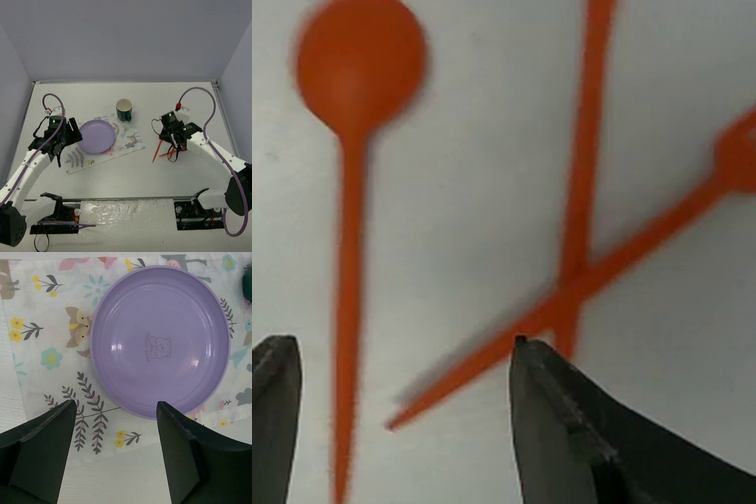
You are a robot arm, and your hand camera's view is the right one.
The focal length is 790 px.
Q: Depth reading at the orange spoon at (353, 211)?
A: Roughly 251 mm.
Q: How far away from the viewer does point (646, 284) sit?
A: Roughly 258 mm.
Q: Is point (660, 89) nearer the camera than point (558, 496) is? Return a boolean.
A: False
Q: what's the real distance point (311, 322) to point (732, 238)
A: Roughly 137 mm.
